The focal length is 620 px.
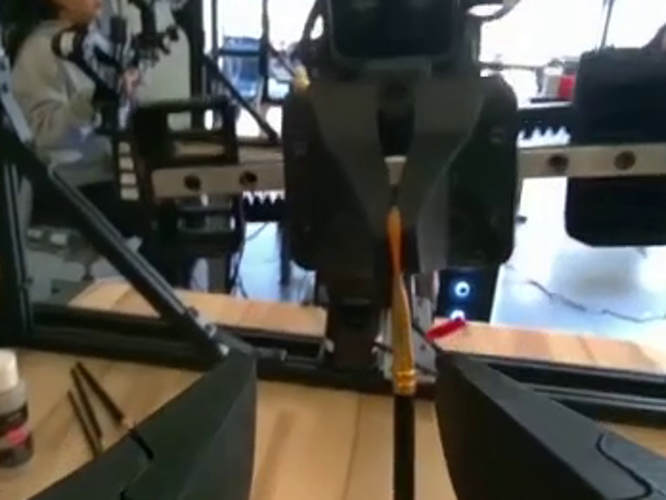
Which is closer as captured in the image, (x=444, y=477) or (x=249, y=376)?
(x=249, y=376)

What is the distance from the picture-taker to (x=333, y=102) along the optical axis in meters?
0.189

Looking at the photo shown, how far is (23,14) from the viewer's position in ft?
5.443

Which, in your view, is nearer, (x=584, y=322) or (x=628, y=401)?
(x=628, y=401)

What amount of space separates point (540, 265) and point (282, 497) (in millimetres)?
3087

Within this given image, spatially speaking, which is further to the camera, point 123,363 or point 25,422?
point 123,363

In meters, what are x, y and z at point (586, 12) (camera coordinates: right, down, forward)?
(1.552, -1.453, 3.966)

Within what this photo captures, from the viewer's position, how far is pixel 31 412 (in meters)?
0.540

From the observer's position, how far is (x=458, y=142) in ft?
0.566

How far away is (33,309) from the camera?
2.147 ft

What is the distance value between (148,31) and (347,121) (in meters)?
1.690

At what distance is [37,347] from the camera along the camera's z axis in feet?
2.106

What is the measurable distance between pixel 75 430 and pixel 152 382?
3.76 inches

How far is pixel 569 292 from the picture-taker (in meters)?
3.013

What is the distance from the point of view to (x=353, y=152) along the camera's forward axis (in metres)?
0.173

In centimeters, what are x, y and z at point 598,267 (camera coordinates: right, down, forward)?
(139.3, 9.5, 335.5)

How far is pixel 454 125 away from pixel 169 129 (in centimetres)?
10.0

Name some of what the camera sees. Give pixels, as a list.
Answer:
- thin brush (397, 330)
